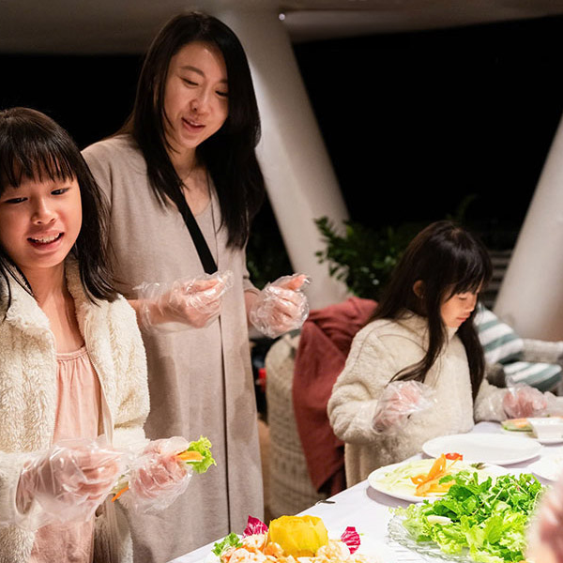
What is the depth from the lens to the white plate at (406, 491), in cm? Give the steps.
Edges: (373, 471), (512, 471)
Real span across the view ≈ 31.7 cm
Span in the image = 512 − 373 = 139 px
Focal length ≈ 860 px
Depth = focal length × real span ÷ span in the image = 860 × 31.7 ÷ 139 = 196.1 cm
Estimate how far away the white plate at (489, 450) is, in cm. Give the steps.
Edges: (422, 445), (541, 451)
Real span across the view ≈ 31.1 cm
Span in the image = √((541 − 422)² + (451 − 445)²) = 119 px
Depth = focal length × real span ÷ span in the image = 860 × 31.1 ÷ 119 = 224.8 cm
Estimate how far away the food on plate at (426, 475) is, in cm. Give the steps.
Edges: (373, 488), (482, 465)
Real span across the view ≈ 24.7 cm
Span in the image = √((482 − 373)² + (488 − 465)²) = 111 px
Depth = focal length × real span ÷ span in the image = 860 × 24.7 ÷ 111 = 191.4 cm
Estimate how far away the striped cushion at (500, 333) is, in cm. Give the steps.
Edges: (480, 303), (500, 363)
Real span across the view ≈ 28.4 cm
Span in the image = √((500 − 480)² + (363 − 303)²) = 63 px
Depth = focal length × real span ÷ span in the image = 860 × 28.4 ÷ 63 = 387.7 cm
